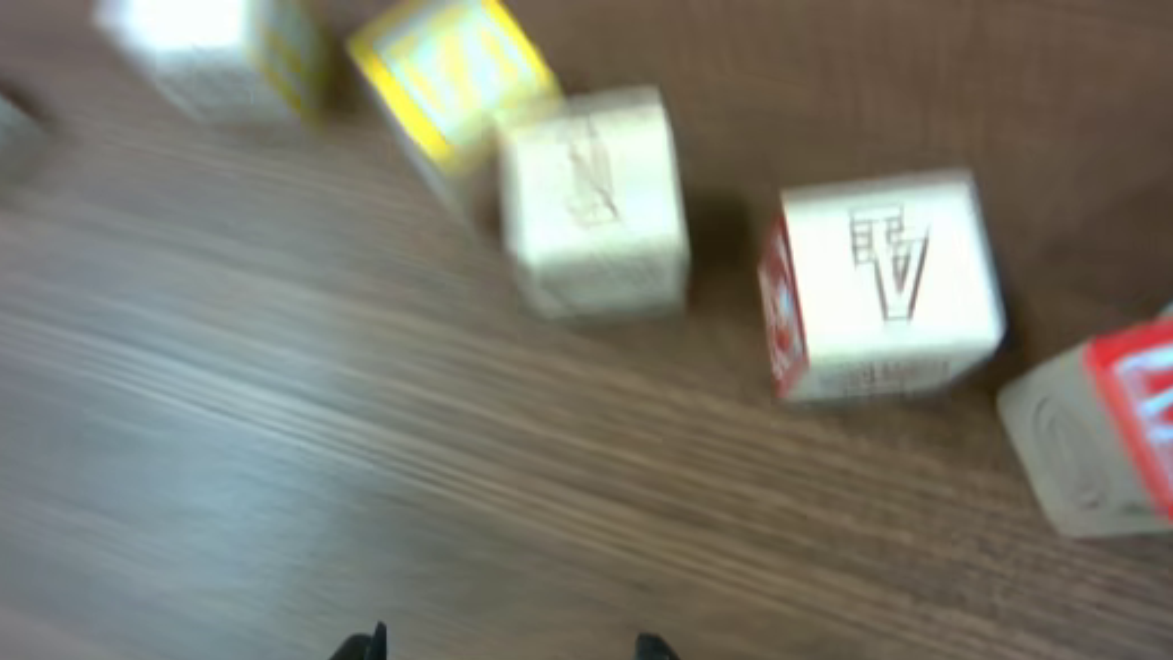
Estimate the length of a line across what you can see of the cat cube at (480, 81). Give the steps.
Real size ~ 2.9 cm
Edge pixels: (400, 135), (532, 47)
Size in pixels = sqrt((532 - 400)**2 + (135 - 47)**2) = 159 px
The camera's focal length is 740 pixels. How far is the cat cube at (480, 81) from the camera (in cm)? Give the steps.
Depth = focal length * real size / size in pixels = 740 * 2.9 / 159 = 13.5 cm
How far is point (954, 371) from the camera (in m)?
0.13
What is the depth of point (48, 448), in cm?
17.5
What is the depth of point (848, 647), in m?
0.14
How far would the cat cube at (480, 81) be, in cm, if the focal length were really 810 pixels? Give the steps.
Depth = focal length * real size / size in pixels = 810 * 2.9 / 159 = 14.8 cm
